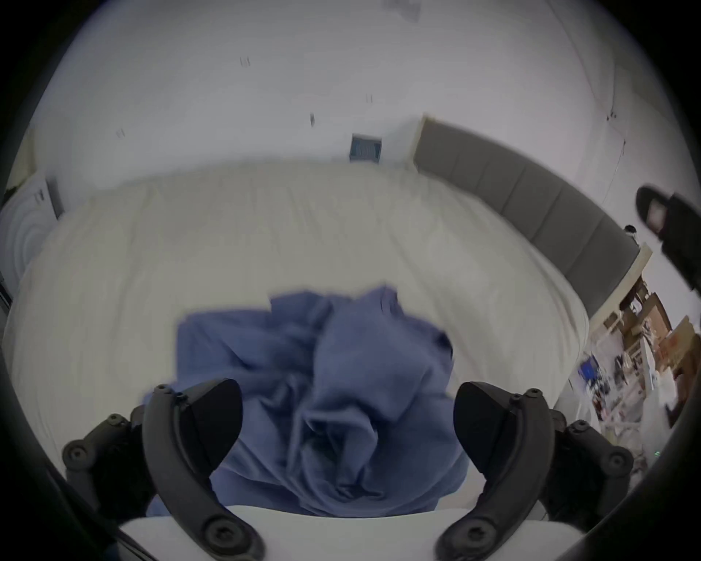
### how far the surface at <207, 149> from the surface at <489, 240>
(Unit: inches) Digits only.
46.6

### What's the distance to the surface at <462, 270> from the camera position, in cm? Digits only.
41.2

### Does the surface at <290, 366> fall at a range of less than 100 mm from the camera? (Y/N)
N

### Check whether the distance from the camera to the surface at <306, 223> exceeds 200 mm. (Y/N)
Y

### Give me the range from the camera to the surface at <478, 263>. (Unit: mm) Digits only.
447

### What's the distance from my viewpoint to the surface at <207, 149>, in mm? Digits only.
672

